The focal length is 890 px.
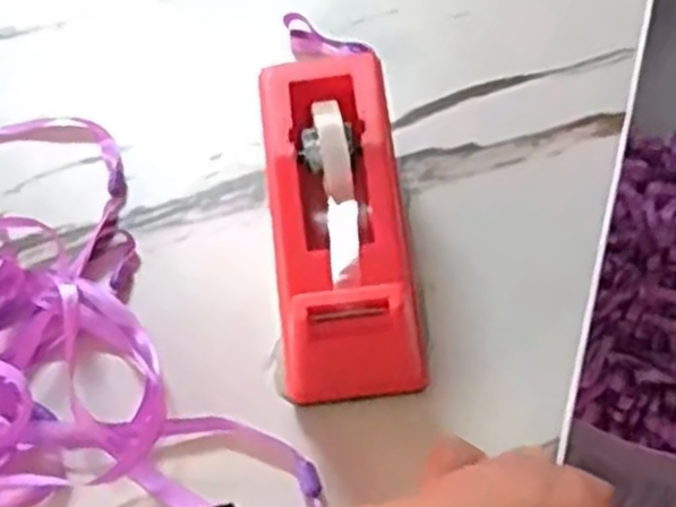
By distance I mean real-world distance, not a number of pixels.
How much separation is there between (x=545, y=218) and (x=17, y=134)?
0.973ft

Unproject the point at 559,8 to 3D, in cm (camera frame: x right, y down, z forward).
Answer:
(13.2, -14.6, 53.7)

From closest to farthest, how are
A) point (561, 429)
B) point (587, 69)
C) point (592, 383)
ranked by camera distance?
1. point (561, 429)
2. point (587, 69)
3. point (592, 383)

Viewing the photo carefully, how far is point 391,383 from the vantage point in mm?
372

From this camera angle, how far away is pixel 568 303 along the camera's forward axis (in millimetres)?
419

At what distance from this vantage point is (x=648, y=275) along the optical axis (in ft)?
2.595

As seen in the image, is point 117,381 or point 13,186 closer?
point 117,381

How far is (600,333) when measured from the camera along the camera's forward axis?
771 millimetres

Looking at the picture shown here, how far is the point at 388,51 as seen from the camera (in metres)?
0.518

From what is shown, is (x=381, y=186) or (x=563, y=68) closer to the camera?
(x=381, y=186)

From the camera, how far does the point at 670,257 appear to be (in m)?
0.797

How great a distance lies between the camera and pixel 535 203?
0.454 m

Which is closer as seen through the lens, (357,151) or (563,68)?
(357,151)

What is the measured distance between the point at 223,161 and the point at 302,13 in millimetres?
119

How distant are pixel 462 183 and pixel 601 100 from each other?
95mm

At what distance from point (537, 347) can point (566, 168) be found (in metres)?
0.108

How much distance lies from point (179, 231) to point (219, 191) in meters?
0.031

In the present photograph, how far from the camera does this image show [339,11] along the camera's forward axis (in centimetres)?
54.2

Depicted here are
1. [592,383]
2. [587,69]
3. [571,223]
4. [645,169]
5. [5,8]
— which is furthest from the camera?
[645,169]

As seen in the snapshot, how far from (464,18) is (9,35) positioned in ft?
0.934

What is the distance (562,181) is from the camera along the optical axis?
46.0 centimetres

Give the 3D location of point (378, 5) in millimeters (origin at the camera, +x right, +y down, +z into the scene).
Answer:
(25, -152, 546)

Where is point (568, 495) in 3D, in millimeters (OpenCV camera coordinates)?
(80, 84, 313)
